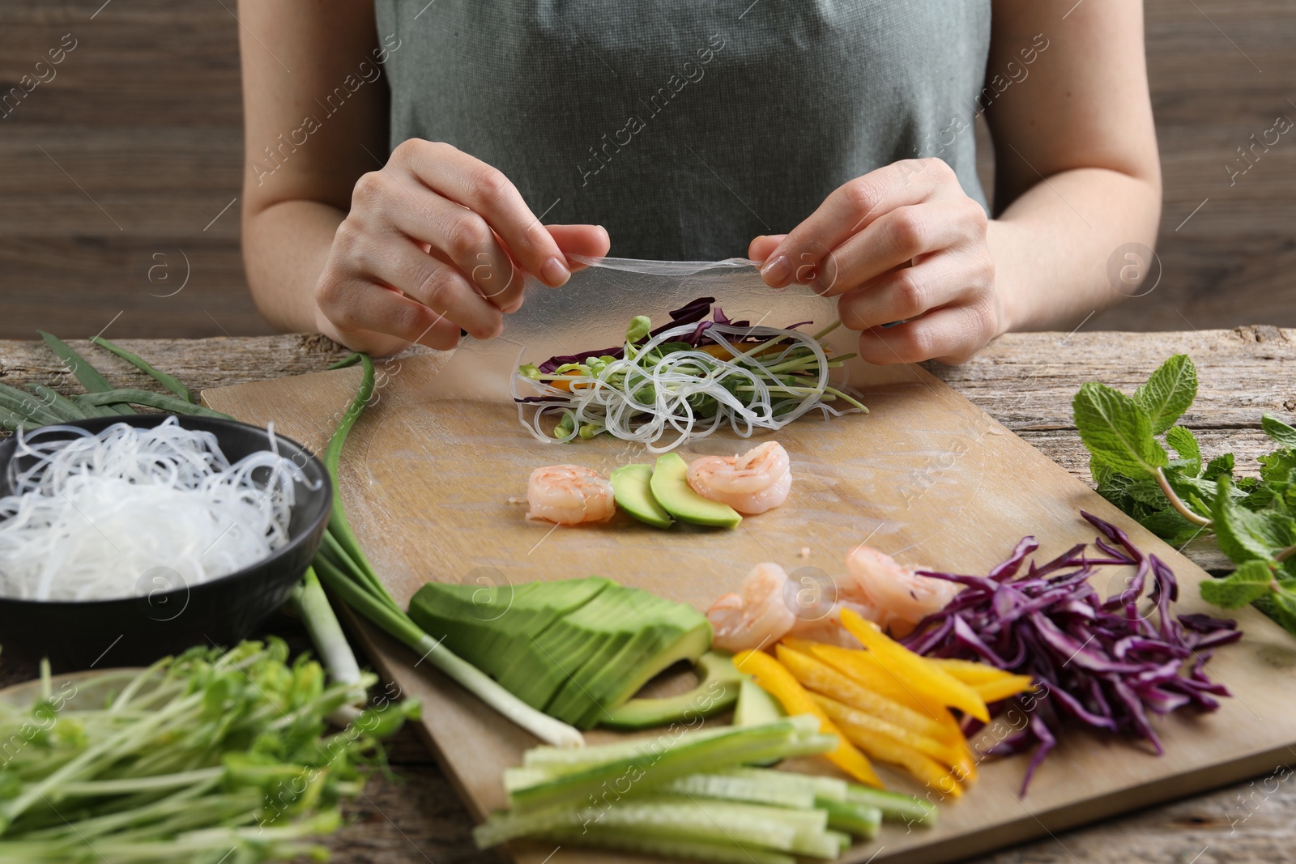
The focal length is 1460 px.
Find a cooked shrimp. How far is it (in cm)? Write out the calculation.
Pixel: (893, 589)
Edges: (846, 572), (944, 608)
Apparent span = √((944 - 846)² + (608 - 572)²) = 104 px
Physical span ≈ 4.0 cm
Distance from the camera = focal length × physical span / apparent span = 1460 × 4.0 / 104 = 56.2 cm
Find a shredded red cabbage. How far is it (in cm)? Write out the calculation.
Pixel: (1081, 643)
Edges: (920, 622), (1237, 640)
Apparent span = √((1237 - 920)² + (640 - 622)²) = 318 px
Physical span ≈ 11.6 cm
Distance from the camera = focal length × physical span / apparent span = 1460 × 11.6 / 318 = 53.3 cm
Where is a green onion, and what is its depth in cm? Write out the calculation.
Pixel: (385, 606)
Edges: (334, 365), (548, 742)
Apparent span = √((548 - 334)² + (742 - 365)²) = 434 px
Physical span ≈ 16.7 cm
Distance from the camera = focal length × physical span / apparent span = 1460 × 16.7 / 434 = 56.2 cm
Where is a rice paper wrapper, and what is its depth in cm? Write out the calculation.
Pixel: (615, 310)
Edges: (455, 349), (829, 298)
Apparent span = √((829 - 455)² + (349 - 298)²) = 377 px
Physical span ≈ 19.8 cm
Distance from the camera = focal length × physical span / apparent span = 1460 × 19.8 / 377 = 76.7 cm
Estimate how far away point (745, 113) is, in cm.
83.1
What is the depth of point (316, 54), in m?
0.911
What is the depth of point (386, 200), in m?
0.713
